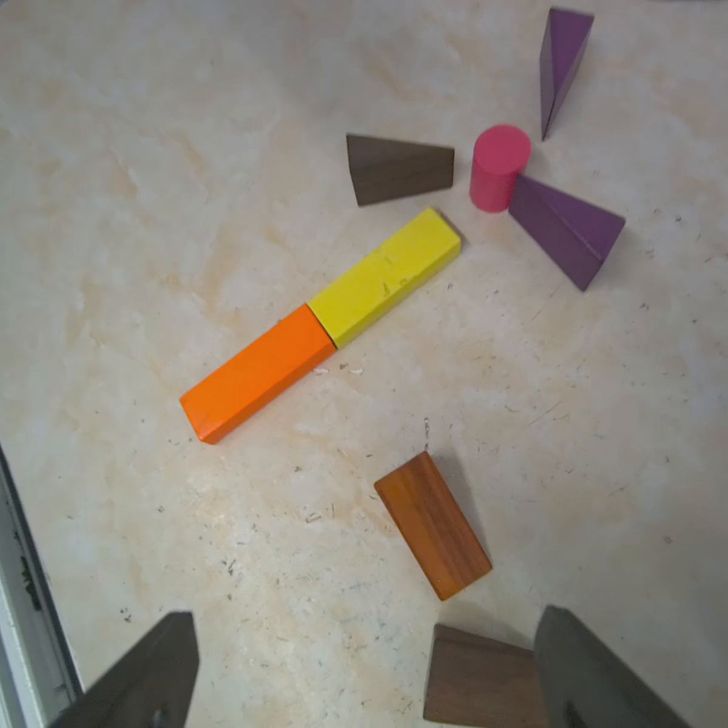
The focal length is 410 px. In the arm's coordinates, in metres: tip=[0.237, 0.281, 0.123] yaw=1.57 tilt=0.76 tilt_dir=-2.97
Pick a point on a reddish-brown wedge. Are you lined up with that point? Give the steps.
Reddish-brown wedge: at (432, 532)
Going straight down, the gripper lands at: (407, 564)
Error right in the image ≈ 0.013 m
Error up in the image ≈ 0.014 m
Image right, in the arm's axes = (cos(yaw), sin(yaw)) = (cos(1.57), sin(1.57)) = (0.001, 1.000)
Image up, in the arm's axes = (-sin(yaw), cos(yaw)) = (-1.000, 0.001)
Move = error right × image right + error up × image up = 0.013 × (0.001, 1.000) + 0.014 × (-1.000, 0.001) = (-0.014, 0.013) m
New position = tip + move = (0.237, 0.281) + (-0.014, 0.013) = (0.223, 0.294) m
Distance to move = √((-0.014)² + 0.013²) = 0.019 m
Lined up (within 0.02 m)? 0.019 < 0.02, so yes
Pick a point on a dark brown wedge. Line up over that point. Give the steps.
Dark brown wedge: at (480, 684)
Going straight down, the gripper lands at: (407, 564)
Error right in the image ≈ 0.032 m
Error up in the image ≈ -0.042 m
Image right, in the arm's axes = (cos(yaw), sin(yaw)) = (cos(1.57), sin(1.57)) = (0.001, 1.000)
Image up, in the arm's axes = (-sin(yaw), cos(yaw)) = (-1.000, 0.001)
Move = error right × image right + error up × image up = 0.032 × (0.001, 1.000) + (-0.042) × (-1.000, 0.001) = (0.042, 0.032) m
New position = tip + move = (0.237, 0.281) + (0.042, 0.032) = (0.279, 0.313) m
Distance to move = √(0.042² + 0.032²) = 0.053 m
Already lined up (within 0.02 m)? 0.053 ≥ 0.02, so no
